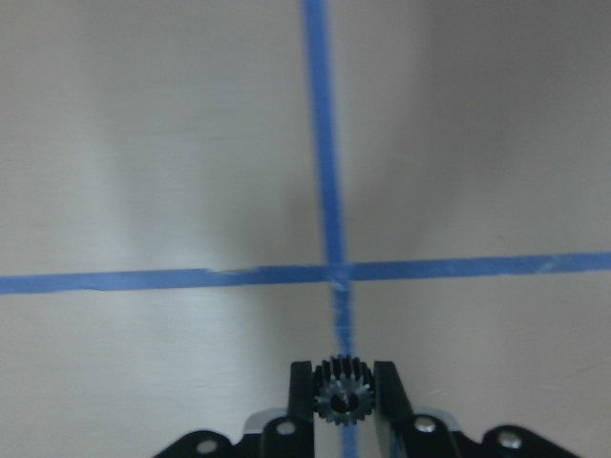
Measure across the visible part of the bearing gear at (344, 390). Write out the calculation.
True size ~ 2.2 cm
Edge pixels: (344, 357), (344, 424)
Size in the image = 424 - 357 = 67 px
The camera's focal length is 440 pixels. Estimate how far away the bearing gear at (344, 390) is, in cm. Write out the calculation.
Depth = focal length * true size / size in the image = 440 * 2.2 / 67 = 14.4 cm
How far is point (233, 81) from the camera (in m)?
0.194
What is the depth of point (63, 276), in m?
0.224
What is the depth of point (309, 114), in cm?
19.8
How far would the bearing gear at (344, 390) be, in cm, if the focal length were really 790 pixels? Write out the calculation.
Depth = focal length * true size / size in the image = 790 * 2.2 / 67 = 25.9 cm
